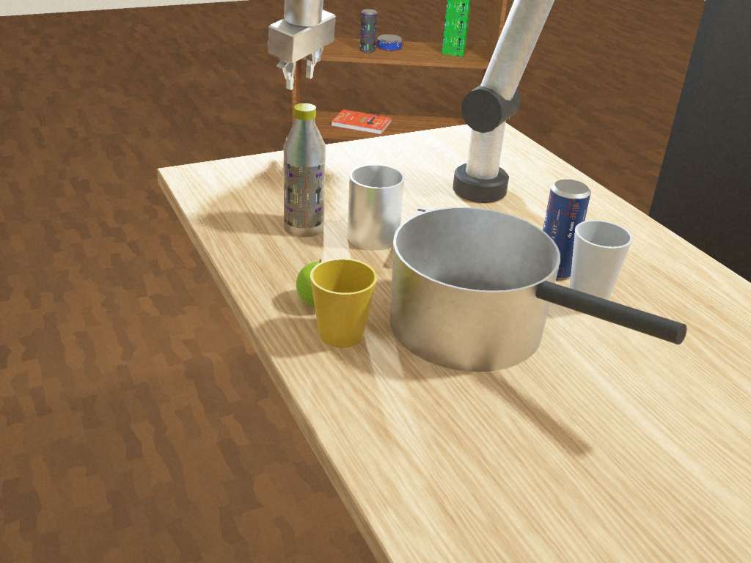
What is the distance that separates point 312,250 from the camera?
117.9 cm

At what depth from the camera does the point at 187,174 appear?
53.68 inches

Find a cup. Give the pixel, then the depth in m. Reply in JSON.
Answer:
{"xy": [597, 259], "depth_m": 1.034}

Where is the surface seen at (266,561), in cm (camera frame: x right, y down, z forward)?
(-22.6, 58.3, 170.5)

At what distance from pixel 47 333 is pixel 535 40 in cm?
168.0

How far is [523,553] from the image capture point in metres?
0.749

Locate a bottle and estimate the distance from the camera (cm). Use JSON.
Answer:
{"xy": [303, 175], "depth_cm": 115.4}

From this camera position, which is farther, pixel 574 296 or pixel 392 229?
pixel 392 229

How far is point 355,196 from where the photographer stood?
1.155 metres

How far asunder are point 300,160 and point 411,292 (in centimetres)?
30.2

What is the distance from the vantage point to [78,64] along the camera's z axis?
13.774 ft

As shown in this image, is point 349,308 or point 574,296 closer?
point 574,296

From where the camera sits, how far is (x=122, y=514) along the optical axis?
5.869ft

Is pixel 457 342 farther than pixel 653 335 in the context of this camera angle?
Yes

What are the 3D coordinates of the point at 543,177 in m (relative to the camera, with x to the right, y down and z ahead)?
(0.292, -0.182, 1.430)

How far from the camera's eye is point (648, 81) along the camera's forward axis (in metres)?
4.469

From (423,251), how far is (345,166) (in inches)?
15.63

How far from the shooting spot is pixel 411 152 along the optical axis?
4.874ft

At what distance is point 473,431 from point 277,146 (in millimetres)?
2739
